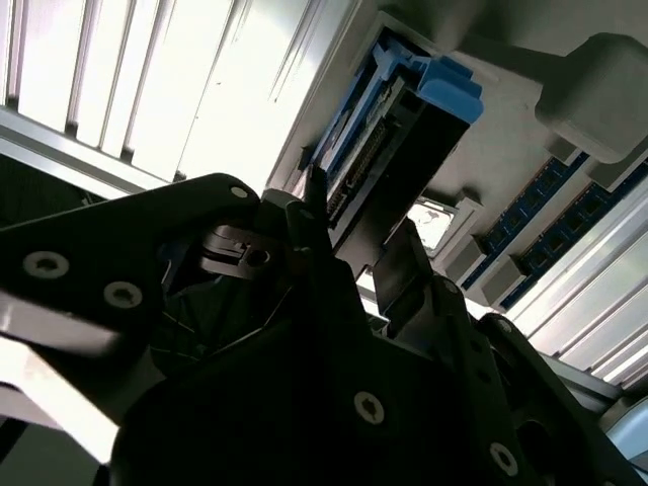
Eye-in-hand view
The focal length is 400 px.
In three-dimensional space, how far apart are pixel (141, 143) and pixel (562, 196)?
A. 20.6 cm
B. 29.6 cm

B

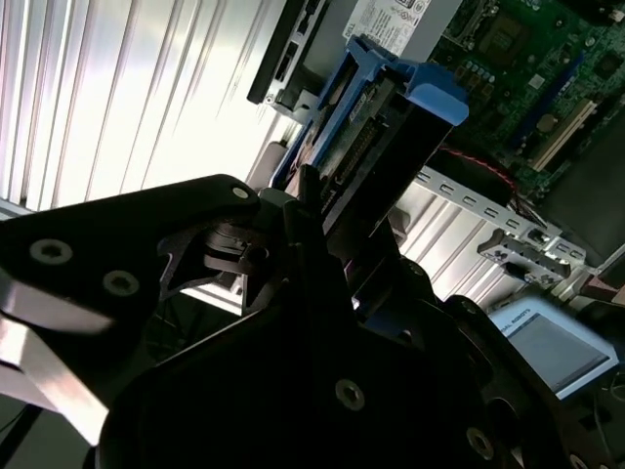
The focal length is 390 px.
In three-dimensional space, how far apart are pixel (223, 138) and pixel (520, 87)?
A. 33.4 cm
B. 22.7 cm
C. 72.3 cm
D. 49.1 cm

A

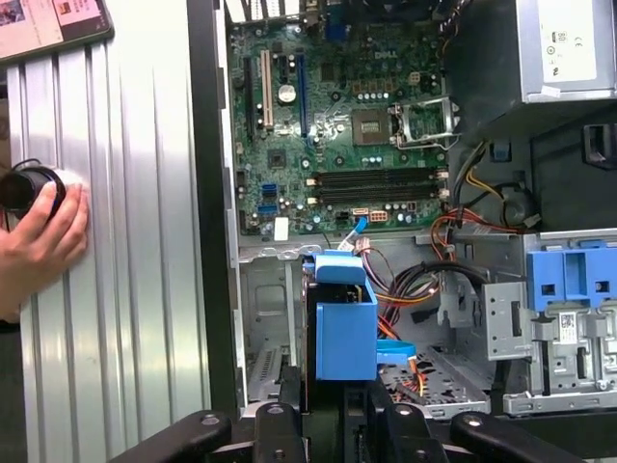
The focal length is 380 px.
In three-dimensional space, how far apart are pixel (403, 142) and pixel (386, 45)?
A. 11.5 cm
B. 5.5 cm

A

